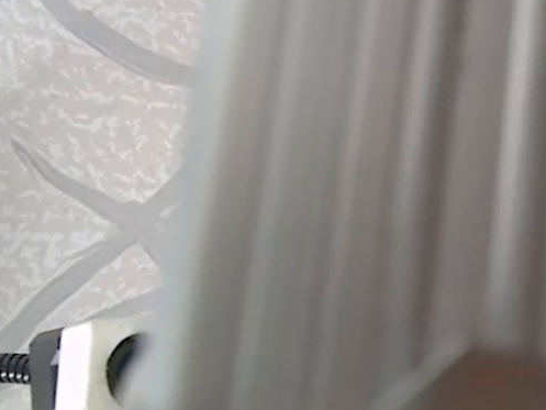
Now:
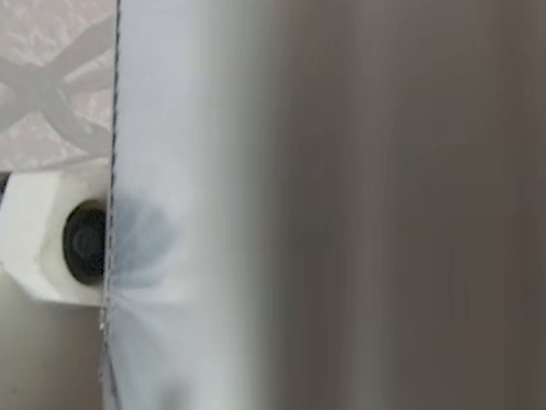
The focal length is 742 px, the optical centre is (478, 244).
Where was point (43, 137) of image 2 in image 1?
[142, 268]
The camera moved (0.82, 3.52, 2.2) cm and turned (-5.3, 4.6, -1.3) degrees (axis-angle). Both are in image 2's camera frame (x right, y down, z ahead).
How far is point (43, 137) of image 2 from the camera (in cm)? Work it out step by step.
Match in image 1: (142, 268)
Lens distortion: small, but non-square pixels can throw off triangulation
Depth ≈ 61.1 cm
